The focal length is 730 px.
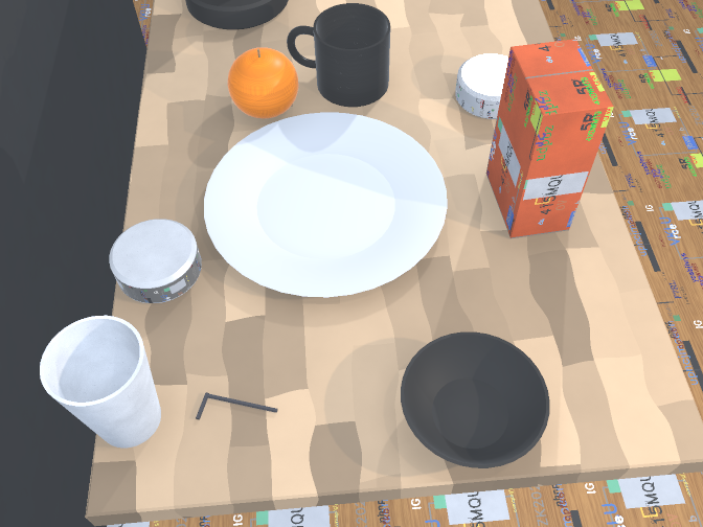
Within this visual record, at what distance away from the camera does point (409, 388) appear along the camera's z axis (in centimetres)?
62.9

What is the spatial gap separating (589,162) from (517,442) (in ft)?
0.880

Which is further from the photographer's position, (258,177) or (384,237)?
(258,177)

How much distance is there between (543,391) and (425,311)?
0.143 meters

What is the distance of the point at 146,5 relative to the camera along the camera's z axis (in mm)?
2381

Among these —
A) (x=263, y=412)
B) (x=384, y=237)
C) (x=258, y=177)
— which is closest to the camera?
(x=263, y=412)

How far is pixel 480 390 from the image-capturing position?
0.652 m

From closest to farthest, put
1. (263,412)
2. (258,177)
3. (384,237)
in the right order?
1. (263,412)
2. (384,237)
3. (258,177)

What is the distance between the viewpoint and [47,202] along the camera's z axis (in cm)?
122.6

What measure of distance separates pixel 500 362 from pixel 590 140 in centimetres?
21.6

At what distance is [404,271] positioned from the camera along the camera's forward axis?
2.346 ft

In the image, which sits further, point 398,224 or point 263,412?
point 398,224

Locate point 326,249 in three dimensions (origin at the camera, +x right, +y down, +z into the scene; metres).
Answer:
(-0.025, -0.015, 0.748)

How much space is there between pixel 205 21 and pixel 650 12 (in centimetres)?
184.2

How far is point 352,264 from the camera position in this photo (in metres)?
0.732

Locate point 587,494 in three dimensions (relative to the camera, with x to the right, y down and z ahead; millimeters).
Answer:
(463, 452, 1422)

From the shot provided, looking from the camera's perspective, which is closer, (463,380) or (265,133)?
(463,380)

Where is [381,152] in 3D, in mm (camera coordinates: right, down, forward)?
(34, -126, 820)

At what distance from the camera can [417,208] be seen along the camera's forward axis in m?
0.769

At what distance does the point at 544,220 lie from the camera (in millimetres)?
740

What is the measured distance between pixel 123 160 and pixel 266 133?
99.9cm

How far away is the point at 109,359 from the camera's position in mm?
618

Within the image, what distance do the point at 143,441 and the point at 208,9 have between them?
1.900 ft
